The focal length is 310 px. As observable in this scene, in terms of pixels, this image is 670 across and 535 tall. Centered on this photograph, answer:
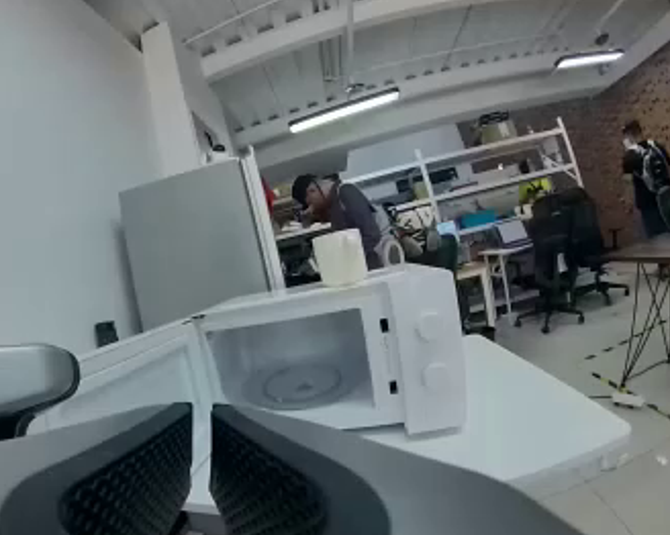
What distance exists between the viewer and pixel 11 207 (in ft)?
1.74

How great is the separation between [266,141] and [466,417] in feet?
13.20

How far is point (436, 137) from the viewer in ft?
13.47

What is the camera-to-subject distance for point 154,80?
1534 millimetres

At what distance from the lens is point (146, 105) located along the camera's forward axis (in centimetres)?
145.7

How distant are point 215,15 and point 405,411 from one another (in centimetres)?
251.6

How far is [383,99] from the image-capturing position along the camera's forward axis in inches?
114.67

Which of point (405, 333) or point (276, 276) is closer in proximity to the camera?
point (405, 333)

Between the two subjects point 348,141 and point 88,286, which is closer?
point 88,286

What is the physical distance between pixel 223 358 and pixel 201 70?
7.962 ft

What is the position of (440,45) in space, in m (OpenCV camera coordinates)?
(1.209, -2.154, 2.886)

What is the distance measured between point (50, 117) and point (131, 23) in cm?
133.4

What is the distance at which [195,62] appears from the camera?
1.94m

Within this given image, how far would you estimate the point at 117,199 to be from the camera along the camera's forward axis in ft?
3.44

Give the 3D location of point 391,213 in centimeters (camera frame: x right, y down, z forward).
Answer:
(35.2, -32.9, 199.6)

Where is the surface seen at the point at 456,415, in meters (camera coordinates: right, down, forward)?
(0.194, 0.217, 0.467)

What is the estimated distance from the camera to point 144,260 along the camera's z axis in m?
0.93

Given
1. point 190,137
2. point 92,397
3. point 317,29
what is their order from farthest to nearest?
point 317,29, point 190,137, point 92,397

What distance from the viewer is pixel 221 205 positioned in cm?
98.8

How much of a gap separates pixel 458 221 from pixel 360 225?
7.589 ft

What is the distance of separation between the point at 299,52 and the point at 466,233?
255.0cm

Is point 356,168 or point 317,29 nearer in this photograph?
point 317,29

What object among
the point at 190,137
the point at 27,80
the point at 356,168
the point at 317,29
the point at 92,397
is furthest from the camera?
the point at 356,168
